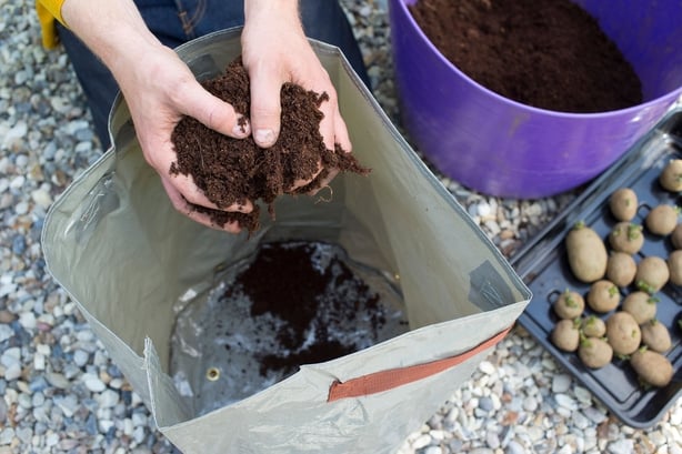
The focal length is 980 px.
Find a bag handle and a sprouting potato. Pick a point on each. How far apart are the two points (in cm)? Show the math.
Bag handle: at (404, 373), depth ≈ 78.7 cm
Sprouting potato: at (585, 253), depth ≈ 111.0 cm
Offset in the image plane ≈ 24.2 cm
Depth offset = 111.0 - 78.7 = 32.3 cm
Distance = sqrt(offset in the image plane^2 + depth offset^2) = sqrt(24.2^2 + 32.3^2) = 40.4 cm
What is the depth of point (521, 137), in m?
1.022
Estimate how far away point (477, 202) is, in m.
1.203
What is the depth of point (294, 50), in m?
0.860
